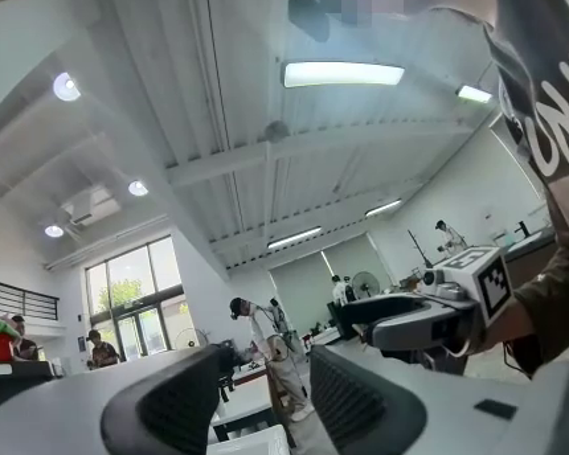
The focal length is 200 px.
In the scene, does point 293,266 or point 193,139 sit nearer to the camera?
point 193,139

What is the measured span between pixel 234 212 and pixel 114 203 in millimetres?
4247

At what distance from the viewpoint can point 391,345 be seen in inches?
5.48

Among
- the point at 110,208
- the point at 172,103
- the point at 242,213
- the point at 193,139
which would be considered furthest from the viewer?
the point at 110,208

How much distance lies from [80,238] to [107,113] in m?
6.369

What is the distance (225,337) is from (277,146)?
4387 mm

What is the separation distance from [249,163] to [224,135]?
427 millimetres

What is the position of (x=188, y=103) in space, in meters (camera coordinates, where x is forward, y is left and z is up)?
(1.595, 0.851, 1.166)

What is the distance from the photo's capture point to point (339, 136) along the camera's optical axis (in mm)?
2607

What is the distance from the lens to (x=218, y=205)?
316.1cm

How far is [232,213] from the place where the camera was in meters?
3.520

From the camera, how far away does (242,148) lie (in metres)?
2.310

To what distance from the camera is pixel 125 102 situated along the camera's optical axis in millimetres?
1092

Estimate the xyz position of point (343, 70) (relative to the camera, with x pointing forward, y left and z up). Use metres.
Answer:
(1.532, -0.533, 1.383)

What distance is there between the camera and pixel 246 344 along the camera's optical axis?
4311 millimetres

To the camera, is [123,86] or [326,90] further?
[326,90]

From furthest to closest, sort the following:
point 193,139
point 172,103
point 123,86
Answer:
point 193,139 → point 172,103 → point 123,86

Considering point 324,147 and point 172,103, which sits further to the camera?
point 324,147

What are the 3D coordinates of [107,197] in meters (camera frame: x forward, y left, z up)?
(4.551, 5.045, 1.000)

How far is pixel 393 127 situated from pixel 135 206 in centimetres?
676.3

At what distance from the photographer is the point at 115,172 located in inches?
168.00

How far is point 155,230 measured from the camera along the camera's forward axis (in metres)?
5.346

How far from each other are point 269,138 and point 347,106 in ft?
4.002
